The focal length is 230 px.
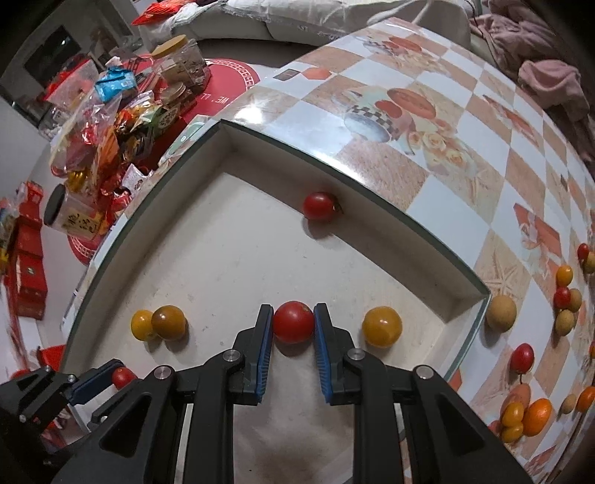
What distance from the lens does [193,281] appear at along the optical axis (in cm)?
14.5

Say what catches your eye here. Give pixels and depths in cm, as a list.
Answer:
- brown tomato (168, 322): 12.0 cm
- yellow tomato (382, 327): 10.7 cm
- white tray (231, 238): 15.0 cm

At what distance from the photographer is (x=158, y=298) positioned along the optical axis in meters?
0.14

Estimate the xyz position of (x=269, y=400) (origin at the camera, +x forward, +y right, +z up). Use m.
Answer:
(0.119, -0.014, -0.089)

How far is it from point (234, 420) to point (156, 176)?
0.698 feet

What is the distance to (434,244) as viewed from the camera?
0.10 meters

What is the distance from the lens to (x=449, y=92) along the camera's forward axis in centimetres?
16.6

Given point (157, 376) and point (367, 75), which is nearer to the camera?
point (157, 376)

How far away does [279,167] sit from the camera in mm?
149

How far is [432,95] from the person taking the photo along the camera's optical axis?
0.546ft

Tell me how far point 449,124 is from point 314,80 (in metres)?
0.14

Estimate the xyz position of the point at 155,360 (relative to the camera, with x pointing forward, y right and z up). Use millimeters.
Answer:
(132, -99, -78)

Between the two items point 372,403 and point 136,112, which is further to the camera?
point 136,112

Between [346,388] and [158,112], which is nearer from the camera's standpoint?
[346,388]

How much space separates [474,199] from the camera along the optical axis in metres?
0.14

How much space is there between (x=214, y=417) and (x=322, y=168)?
125 millimetres

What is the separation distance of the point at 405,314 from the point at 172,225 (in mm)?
176

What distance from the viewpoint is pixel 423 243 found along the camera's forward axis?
0.359ft
